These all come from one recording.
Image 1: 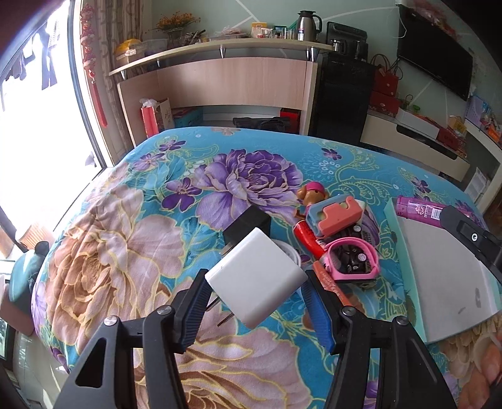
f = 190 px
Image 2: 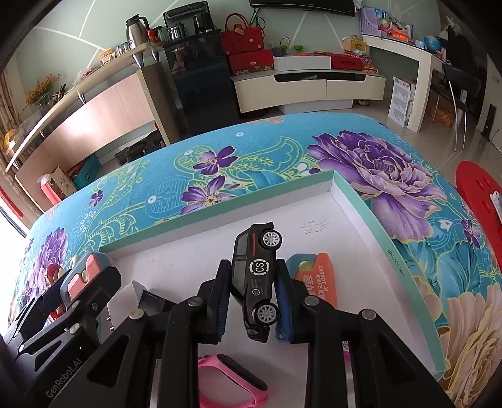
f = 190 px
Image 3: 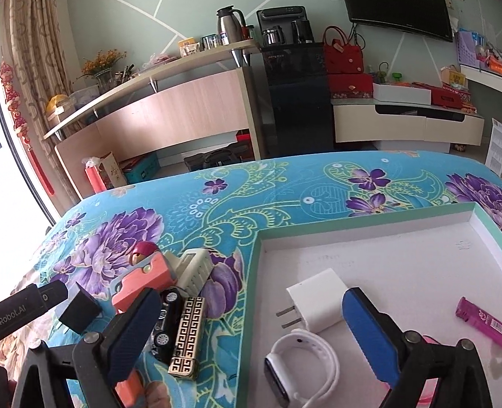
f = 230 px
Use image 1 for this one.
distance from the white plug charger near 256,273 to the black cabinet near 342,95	131.1 centimetres
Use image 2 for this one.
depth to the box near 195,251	18.9 centimetres
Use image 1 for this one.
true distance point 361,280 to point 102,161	174.6 centimetres
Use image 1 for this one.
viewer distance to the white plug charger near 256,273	9.6 centimetres
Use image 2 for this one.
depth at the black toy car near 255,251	10.6 centimetres
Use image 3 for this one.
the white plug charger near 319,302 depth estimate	15.1 centimetres
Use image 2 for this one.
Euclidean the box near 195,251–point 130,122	139.1 centimetres
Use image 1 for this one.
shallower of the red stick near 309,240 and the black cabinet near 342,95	the red stick
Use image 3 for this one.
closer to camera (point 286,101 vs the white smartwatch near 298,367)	the white smartwatch near 298,367
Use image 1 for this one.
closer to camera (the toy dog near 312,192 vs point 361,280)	point 361,280
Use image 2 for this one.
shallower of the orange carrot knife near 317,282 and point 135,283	the orange carrot knife near 317,282
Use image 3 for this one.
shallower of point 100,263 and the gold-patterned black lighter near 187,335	the gold-patterned black lighter near 187,335
